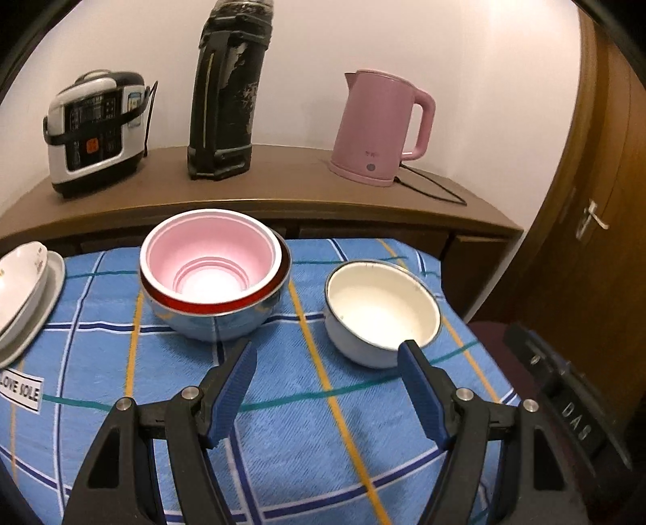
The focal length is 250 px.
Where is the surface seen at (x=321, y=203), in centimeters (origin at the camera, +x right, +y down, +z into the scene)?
(-0.6, -10.4, 33.5)

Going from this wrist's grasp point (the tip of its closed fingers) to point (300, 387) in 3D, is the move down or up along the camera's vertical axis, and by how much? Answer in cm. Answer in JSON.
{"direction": "down", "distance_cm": 4.8}

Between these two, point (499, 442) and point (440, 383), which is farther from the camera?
point (499, 442)

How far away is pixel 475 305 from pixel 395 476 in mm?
809

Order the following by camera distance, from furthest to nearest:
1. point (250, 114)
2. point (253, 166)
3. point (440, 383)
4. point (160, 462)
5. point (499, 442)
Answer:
point (253, 166)
point (250, 114)
point (499, 442)
point (160, 462)
point (440, 383)

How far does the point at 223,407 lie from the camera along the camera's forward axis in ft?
0.24

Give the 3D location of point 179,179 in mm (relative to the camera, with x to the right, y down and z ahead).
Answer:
(-229, -155, 320)

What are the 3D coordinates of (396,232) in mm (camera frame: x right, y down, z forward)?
(124, -80, 417)

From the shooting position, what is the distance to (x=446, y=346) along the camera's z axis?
23.5cm

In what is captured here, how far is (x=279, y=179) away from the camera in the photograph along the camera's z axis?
37.5 centimetres

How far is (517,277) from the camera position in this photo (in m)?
0.61

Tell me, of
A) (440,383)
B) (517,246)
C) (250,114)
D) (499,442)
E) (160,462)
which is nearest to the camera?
(440,383)

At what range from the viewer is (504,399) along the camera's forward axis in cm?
18.8

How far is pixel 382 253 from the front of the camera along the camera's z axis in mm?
343

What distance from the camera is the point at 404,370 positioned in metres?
0.10

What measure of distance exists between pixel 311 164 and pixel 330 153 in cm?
18.5

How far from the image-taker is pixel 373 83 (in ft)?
1.12

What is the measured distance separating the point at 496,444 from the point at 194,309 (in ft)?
0.89

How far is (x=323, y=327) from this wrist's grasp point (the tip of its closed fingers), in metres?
0.10

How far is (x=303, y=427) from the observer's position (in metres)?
0.15

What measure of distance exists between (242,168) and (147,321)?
286mm

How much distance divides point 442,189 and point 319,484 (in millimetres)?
693

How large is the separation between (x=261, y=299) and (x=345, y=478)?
134 mm

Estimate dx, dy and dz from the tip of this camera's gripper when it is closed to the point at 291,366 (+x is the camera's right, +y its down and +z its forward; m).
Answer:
(-0.026, 0.035, 0.057)

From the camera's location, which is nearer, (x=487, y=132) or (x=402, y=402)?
(x=402, y=402)

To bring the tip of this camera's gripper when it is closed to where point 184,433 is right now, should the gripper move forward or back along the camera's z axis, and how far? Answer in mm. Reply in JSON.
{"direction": "back", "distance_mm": 77}

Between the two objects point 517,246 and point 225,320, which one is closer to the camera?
point 225,320
